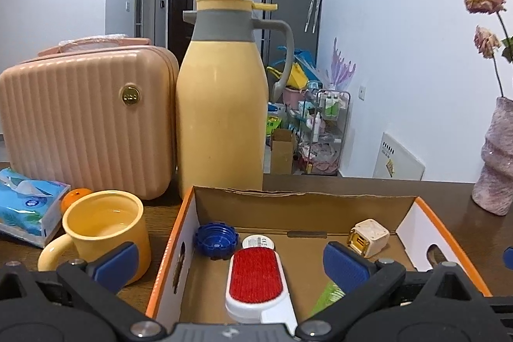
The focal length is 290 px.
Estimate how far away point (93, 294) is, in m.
0.072
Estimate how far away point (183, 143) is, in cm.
41.6
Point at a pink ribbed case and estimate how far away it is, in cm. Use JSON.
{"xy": [69, 128], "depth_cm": 38.0}
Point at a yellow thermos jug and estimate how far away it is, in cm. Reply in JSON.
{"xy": [221, 82], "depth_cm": 36.9}
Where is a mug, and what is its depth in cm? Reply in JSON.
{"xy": [104, 219], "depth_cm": 34.0}
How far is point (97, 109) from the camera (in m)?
0.370
